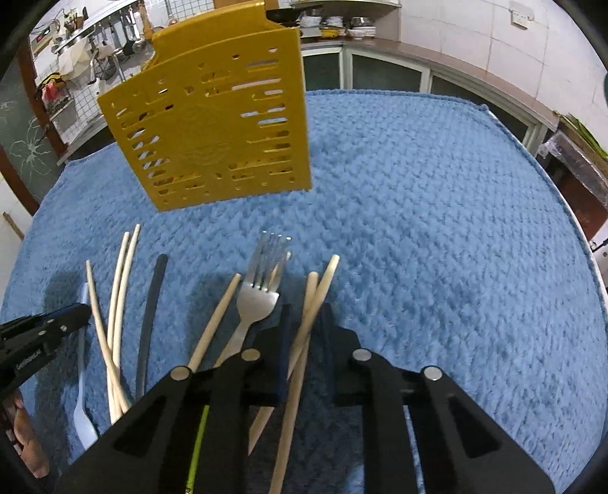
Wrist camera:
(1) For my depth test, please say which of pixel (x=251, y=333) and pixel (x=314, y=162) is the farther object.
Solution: Pixel (x=314, y=162)
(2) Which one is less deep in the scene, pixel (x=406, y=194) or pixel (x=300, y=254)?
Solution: Pixel (x=300, y=254)
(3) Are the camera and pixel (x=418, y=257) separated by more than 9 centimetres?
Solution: Yes
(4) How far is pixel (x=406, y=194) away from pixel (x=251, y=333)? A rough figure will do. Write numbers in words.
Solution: Sixteen centimetres
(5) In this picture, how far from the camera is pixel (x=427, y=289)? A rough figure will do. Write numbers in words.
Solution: Fourteen centimetres
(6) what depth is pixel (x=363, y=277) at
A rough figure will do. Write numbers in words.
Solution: Fourteen centimetres
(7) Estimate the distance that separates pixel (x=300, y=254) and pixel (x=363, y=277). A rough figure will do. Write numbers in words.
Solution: Four centimetres
